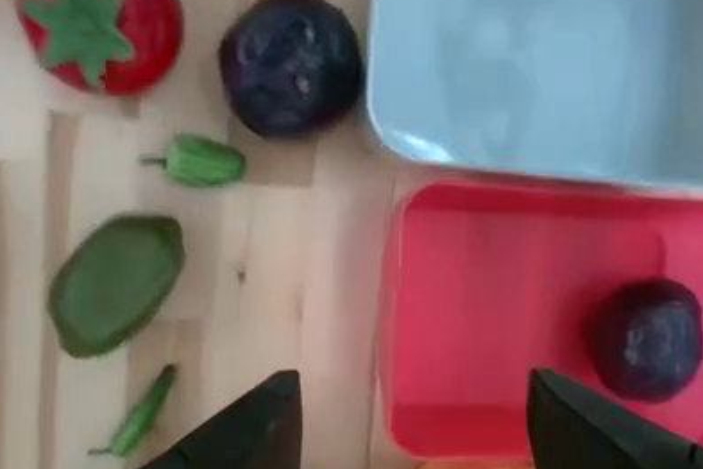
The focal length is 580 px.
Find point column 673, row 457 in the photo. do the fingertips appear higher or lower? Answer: higher
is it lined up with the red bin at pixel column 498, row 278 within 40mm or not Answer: no
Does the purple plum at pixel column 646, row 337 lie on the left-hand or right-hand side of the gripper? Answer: right
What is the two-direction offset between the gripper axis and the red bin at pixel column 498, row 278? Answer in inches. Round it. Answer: 3in right and 2in down
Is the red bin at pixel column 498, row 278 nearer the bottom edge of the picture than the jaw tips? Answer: no
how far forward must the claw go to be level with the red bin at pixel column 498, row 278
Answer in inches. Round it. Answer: 8in
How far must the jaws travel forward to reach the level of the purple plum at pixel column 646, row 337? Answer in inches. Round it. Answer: 7in
